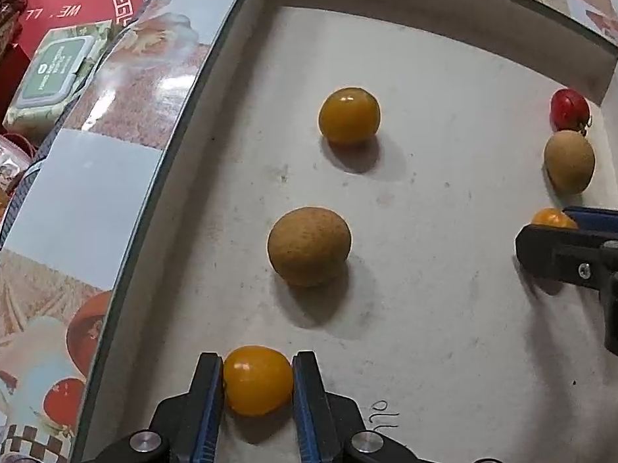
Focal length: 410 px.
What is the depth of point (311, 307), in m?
0.136
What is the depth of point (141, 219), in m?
0.114
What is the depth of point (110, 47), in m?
0.186
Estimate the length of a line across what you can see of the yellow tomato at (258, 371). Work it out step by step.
True size: about 2.2 cm
Opposite edges: (258, 345), (258, 418)
Size in the image = 418 - 345 = 73 px
